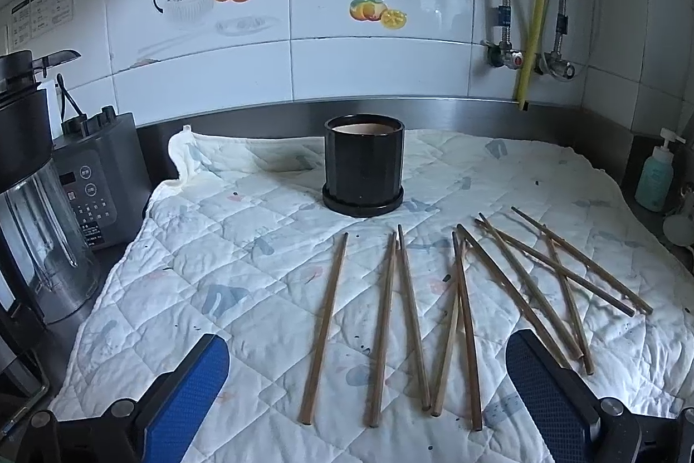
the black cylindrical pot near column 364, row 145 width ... 4in
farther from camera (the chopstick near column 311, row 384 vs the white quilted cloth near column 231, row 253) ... the white quilted cloth
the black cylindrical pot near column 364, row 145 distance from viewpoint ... 16in
